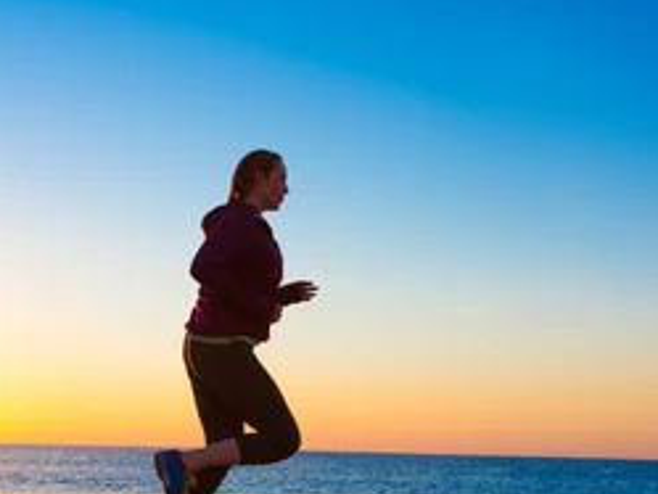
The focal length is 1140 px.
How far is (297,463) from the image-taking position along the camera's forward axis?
61.4 metres

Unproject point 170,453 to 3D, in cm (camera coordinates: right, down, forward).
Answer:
(-82, 107, 586)

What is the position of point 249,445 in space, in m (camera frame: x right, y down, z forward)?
(-0.40, 1.02, 5.85)

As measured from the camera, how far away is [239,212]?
601 centimetres

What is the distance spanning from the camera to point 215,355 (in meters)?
5.97

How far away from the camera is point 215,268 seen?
5902 mm

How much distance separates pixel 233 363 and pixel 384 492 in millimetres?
35834

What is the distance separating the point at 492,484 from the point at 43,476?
19.1m

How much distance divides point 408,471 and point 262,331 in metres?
53.3

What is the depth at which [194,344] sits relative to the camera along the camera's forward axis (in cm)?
606

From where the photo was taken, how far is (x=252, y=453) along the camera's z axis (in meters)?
5.84

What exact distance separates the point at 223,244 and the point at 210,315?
15.7 inches

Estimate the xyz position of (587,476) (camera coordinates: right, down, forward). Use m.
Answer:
(13.39, 12.10, 61.68)

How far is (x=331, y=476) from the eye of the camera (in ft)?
162

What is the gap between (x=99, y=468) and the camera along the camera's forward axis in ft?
172

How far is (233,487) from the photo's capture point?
3822 centimetres
